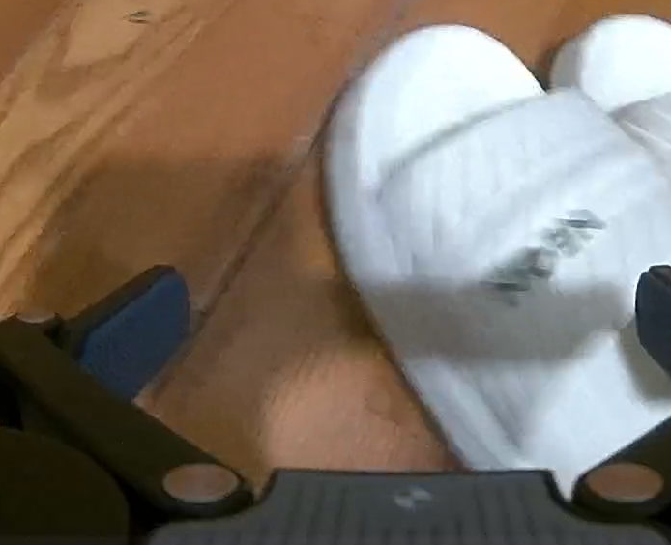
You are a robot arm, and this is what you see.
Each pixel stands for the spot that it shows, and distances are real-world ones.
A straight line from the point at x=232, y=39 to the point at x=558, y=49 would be 16.4 cm long.
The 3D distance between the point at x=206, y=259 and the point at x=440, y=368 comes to 10.6 cm.
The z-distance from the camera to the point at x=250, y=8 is 33.0 cm.
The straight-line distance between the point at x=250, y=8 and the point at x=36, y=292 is 16.7 cm.
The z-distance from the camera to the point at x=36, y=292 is 28.4 cm.
